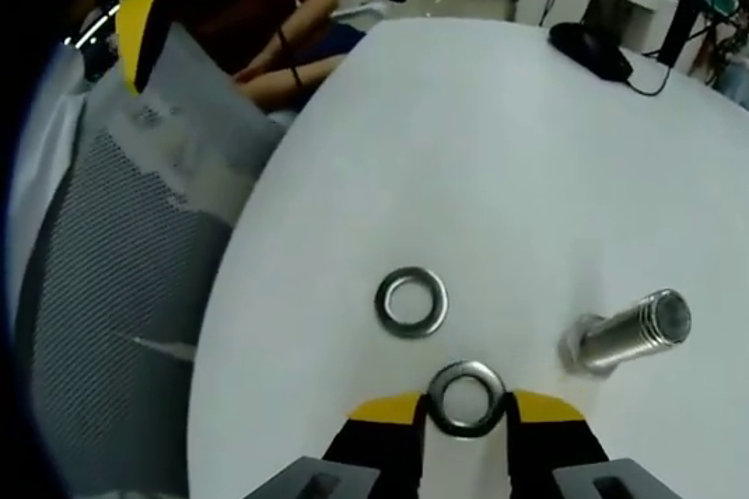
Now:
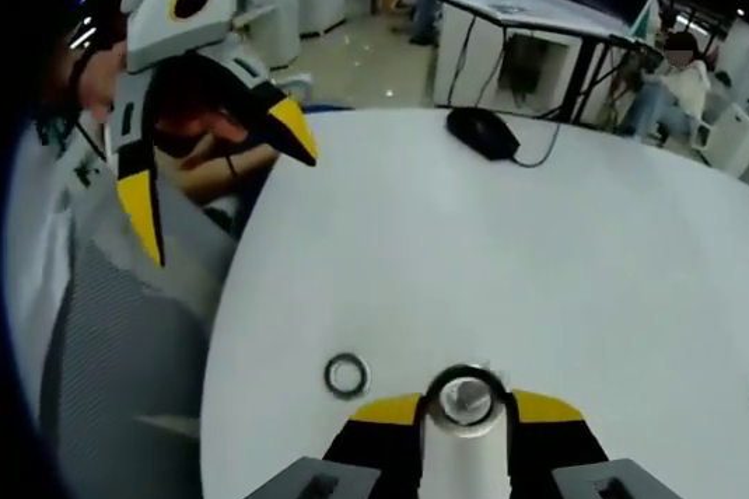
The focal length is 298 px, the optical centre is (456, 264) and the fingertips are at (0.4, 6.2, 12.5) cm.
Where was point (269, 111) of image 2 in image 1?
out of view
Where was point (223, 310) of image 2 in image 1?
[250, 209]
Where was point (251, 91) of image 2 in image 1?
out of view
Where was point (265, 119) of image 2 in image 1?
out of view
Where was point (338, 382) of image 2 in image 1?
[396, 308]
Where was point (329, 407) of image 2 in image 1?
[375, 345]
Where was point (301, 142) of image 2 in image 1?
out of view
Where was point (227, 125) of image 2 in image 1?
out of view
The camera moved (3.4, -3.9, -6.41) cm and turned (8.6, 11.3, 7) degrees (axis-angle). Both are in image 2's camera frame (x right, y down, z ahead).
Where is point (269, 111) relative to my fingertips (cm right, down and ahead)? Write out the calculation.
Same point in image 1: out of view, so can't triangulate
Depth ≈ 14.2 cm
Right of the camera ≈ -11.8 cm
Down from the camera ≈ -9.6 cm
Offset = (right, down, depth) - fingertips = (-11.8, -9.6, 14.2) - (0.4, 6.2, 12.5) = (-12.2, -15.8, 1.7) cm
Would closing now pinch that exact spot? no
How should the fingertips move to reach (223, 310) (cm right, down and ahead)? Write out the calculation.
Same point in image 1: (250, 209)
Lens distortion: too large to triangulate
Depth ≈ 21.0 cm
Right of the camera ≈ -21.5 cm
Down from the camera ≈ 4.3 cm
Offset = (right, down, depth) - fingertips = (-21.5, 4.3, 21.0) - (0.4, 6.2, 12.5) = (-21.9, -1.9, 8.5) cm
Would closing now pinch that exact spot? no
